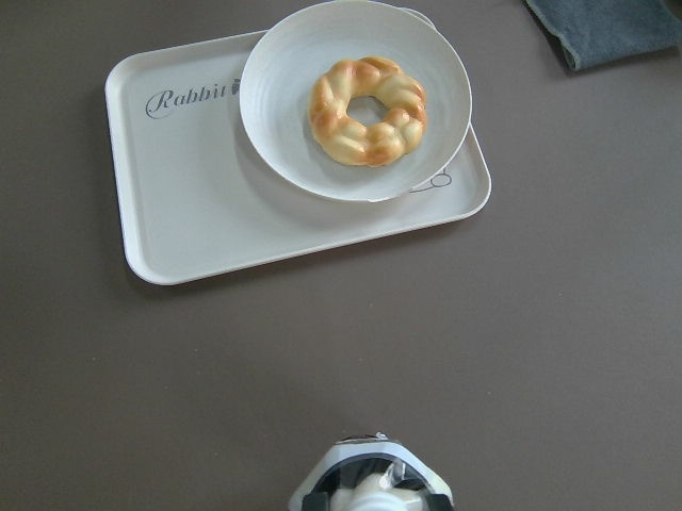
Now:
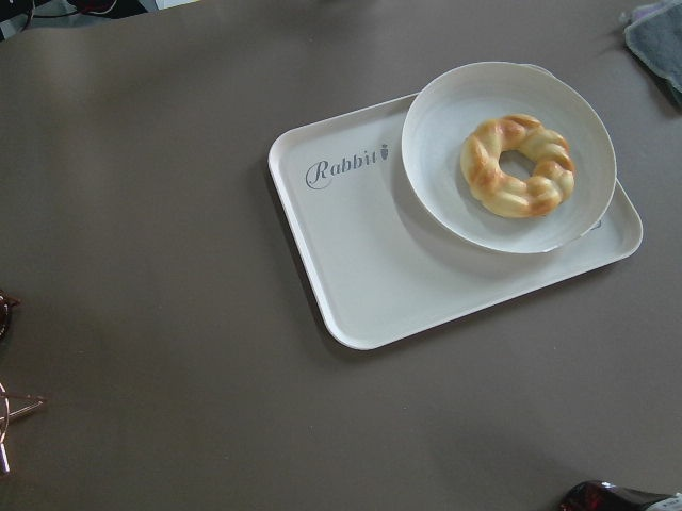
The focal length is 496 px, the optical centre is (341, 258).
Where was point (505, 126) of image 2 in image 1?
[359, 67]
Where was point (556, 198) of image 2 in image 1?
[396, 147]
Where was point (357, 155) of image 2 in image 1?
[206, 88]
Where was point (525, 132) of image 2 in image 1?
[380, 76]
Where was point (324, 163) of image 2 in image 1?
[169, 92]
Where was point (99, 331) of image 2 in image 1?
out of view
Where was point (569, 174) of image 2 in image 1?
[417, 122]
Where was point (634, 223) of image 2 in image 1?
[484, 181]
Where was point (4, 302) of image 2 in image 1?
out of view
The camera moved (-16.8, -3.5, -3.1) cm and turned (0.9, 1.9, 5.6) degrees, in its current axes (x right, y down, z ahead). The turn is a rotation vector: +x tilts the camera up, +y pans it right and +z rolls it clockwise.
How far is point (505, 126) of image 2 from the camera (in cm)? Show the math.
Same point in image 1: (359, 67)
Lens distortion: small
Corrected for the turn = (359, 67) rotated by (-0.9, -1.9, -5.6) degrees = (324, 76)
Parallax in x = 324 - 505 = -181 px
Pixels from centre = 324 - 341 = -17 px
Depth = (focal length * move right - pixels from centre * move ahead) / parallax = (496 * (-16.8) - (-17) * (-3.1)) / (-181) = (-8332.8 - 52.7) / (-181) = -8385.5 / (-181) = 46.3 cm
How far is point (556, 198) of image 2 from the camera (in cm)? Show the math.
Same point in image 1: (396, 147)
Lens distortion: small
Corrected for the turn = (396, 147) rotated by (-0.9, -1.9, -5.6) degrees = (369, 151)
Parallax in x = 369 - 556 = -187 px
Pixels from centre = 369 - 341 = 28 px
Depth = (focal length * move right - pixels from centre * move ahead) / parallax = (496 * (-16.8) - 28 * (-3.1)) / (-187) = (-8332.8 - (-86.8)) / (-187) = -8246 / (-187) = 44.1 cm
